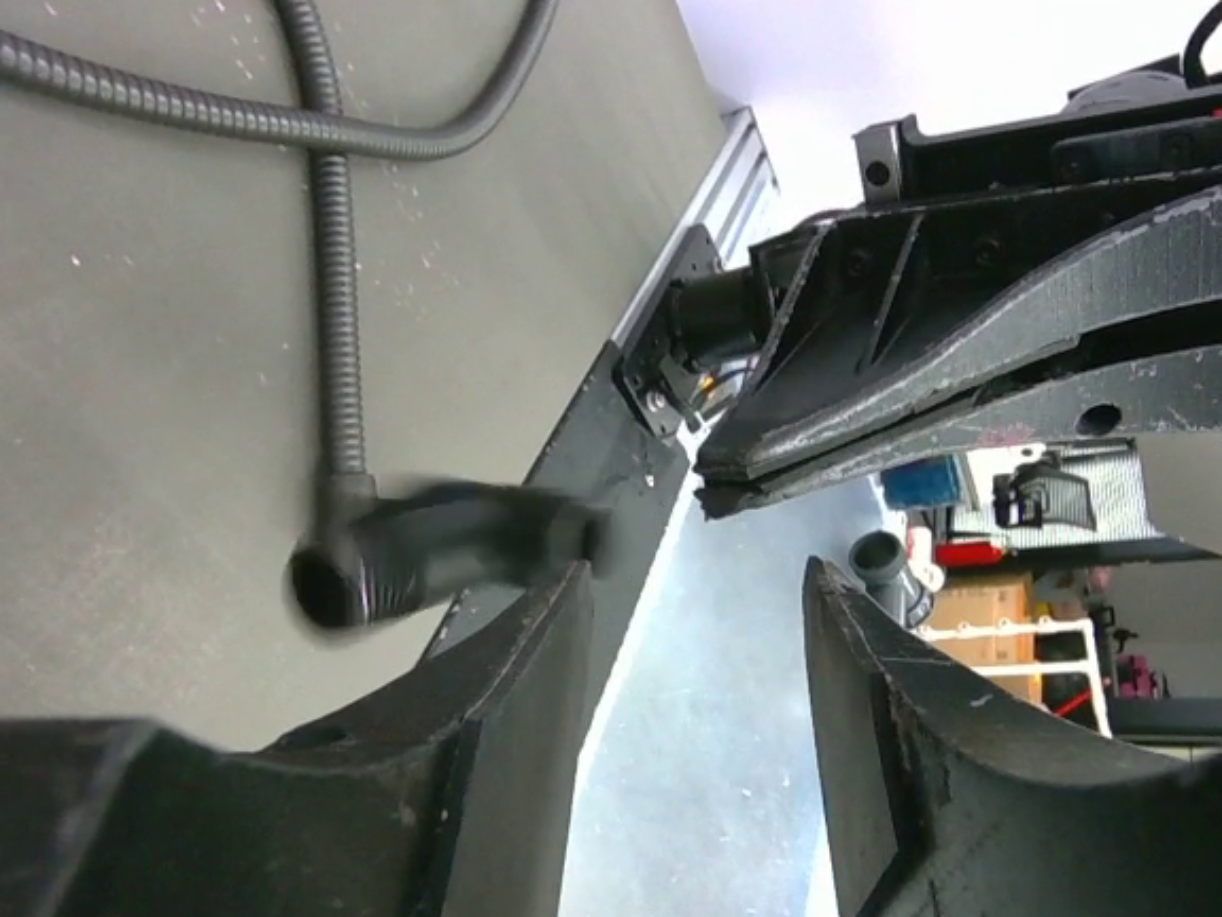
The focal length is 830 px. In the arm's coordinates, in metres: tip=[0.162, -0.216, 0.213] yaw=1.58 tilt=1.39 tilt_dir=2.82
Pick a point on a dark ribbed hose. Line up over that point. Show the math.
Dark ribbed hose: pixel (323, 262)
Spot straight below the gripper: (109, 648)
Gap right in the picture ≈ 0.042 m
Gap up in the picture ≈ 0.155 m
Picture right, in the arm's axes = (cos(yaw), sin(yaw)) = (cos(1.58), sin(1.58)) = (-0.009, 1.000)
Picture up, in the arm's axes = (-sin(yaw), cos(yaw)) = (-1.000, -0.009)
Move = gap right × picture right + gap up × picture up = 0.042 × (-0.009, 1.000) + 0.155 × (-1.000, -0.009) = (-0.155, 0.041) m
New position = tip + move = (0.162, -0.216) + (-0.155, 0.041) = (0.007, -0.175) m
Distance to move = √((-0.155)² + 0.041²) = 0.160 m
Lined up already (within 0.02 m)? 0.160 ≥ 0.02, so no
